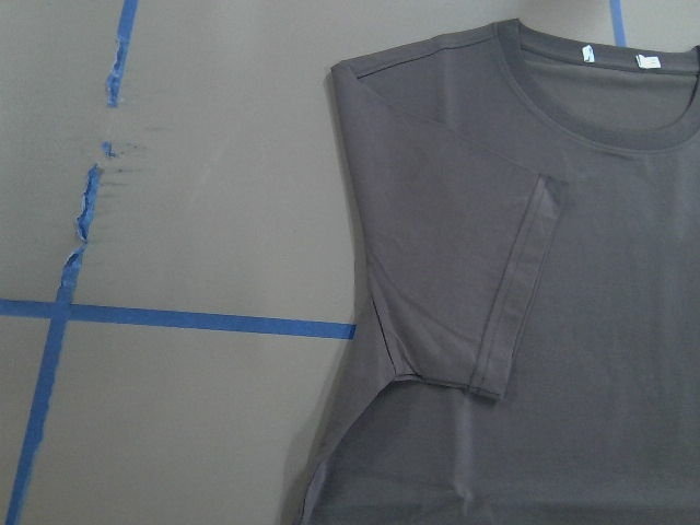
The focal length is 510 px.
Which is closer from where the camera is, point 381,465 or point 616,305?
point 381,465

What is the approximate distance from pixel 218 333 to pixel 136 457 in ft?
0.271

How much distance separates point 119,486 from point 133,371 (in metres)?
0.063

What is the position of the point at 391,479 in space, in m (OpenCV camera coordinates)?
(0.024, 0.127, 0.302)

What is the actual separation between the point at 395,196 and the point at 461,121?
84 mm

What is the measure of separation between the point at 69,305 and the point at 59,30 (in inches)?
8.07

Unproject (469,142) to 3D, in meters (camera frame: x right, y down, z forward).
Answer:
(0.089, -0.092, 0.380)

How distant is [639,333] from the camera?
352mm

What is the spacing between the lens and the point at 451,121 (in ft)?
1.263

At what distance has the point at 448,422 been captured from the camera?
0.316m

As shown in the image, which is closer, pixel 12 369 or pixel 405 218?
pixel 12 369

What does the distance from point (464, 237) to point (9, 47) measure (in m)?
0.346

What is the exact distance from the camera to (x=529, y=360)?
13.19 inches

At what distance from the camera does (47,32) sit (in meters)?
0.362

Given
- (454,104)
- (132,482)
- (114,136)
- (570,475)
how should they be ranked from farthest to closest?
(454,104) > (114,136) > (570,475) > (132,482)

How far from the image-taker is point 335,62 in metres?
0.388

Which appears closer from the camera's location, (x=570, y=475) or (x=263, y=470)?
(x=263, y=470)

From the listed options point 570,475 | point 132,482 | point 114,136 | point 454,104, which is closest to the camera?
point 132,482

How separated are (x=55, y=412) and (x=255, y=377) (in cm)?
11.4

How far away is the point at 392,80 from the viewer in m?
0.389

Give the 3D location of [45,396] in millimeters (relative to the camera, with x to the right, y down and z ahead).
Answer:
(-175, 75, 291)

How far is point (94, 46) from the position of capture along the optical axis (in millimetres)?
363

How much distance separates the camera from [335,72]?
1.256ft
